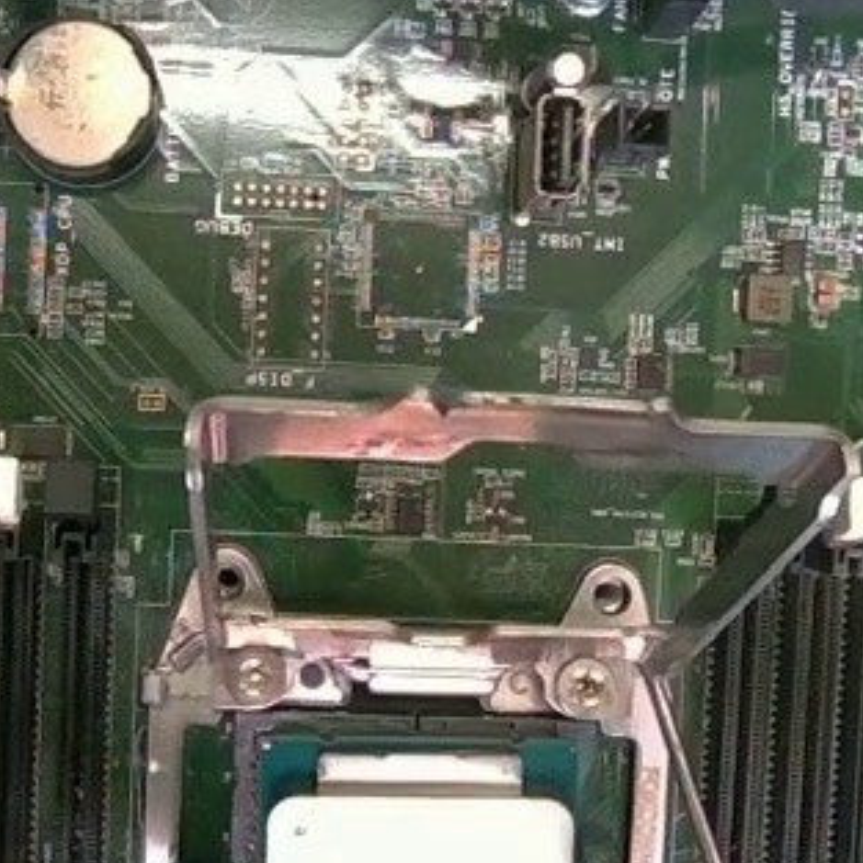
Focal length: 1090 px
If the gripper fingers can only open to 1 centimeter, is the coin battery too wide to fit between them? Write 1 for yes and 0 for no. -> 1
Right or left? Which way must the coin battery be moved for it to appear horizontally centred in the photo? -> right
